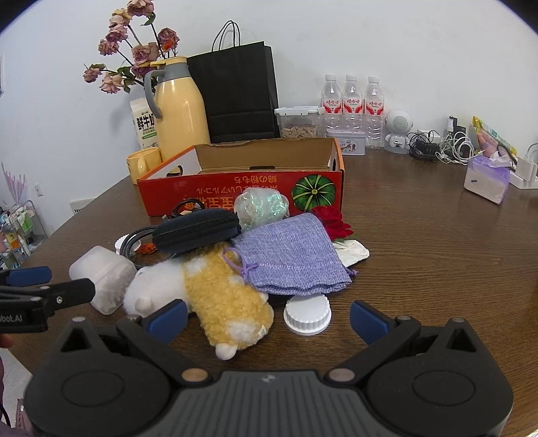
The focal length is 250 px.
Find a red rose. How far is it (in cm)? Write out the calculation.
Position in the image: (329, 216)
Edges: (321, 206), (344, 237)
Apparent size = √((344 - 321)² + (237 - 206)²) = 39 px
Physical size ≈ 4.7 cm
Depth = focal length × physical size / apparent size = 250 × 4.7 / 39 = 30.1 cm
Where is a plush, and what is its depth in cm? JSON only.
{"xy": [236, 314], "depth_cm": 16.8}
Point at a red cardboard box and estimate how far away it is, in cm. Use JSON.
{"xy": [221, 179], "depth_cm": 34.2}
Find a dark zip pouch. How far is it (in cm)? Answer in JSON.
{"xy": [182, 234], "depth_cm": 18.4}
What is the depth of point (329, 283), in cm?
20.2
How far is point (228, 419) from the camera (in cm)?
4.1
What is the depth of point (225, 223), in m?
0.192
